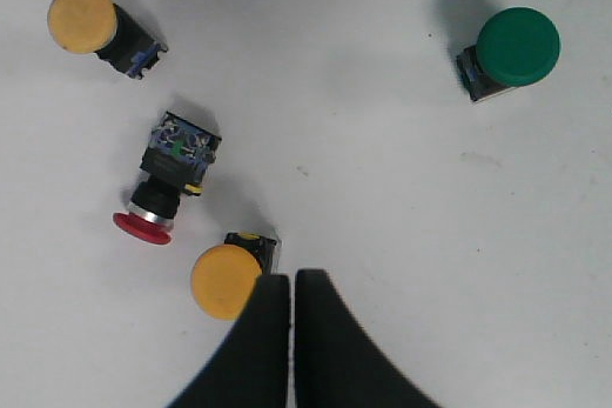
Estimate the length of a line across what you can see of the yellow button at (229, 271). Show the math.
Actual span ~ 5.5 cm
Endpoints: (202, 310), (256, 234)
Span in pixels = sqrt((256 - 202)**2 + (310 - 234)**2) = 93 px
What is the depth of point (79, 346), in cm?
40.0
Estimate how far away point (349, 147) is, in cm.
37.2
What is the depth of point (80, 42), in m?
0.32
